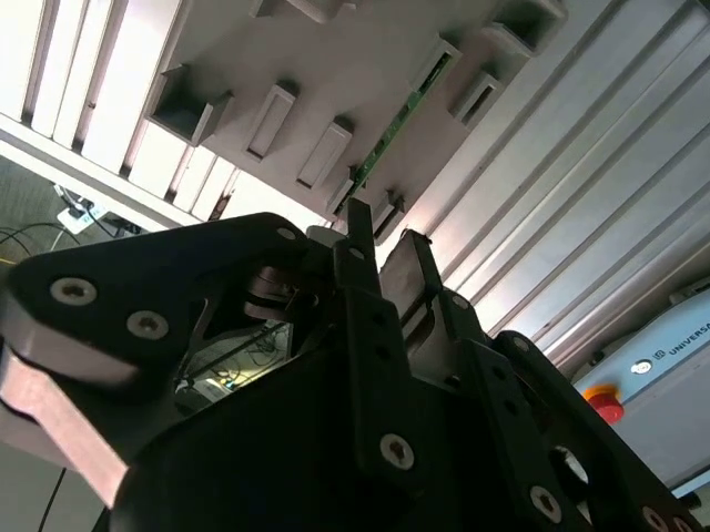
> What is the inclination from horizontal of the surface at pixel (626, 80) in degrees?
0
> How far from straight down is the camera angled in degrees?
32
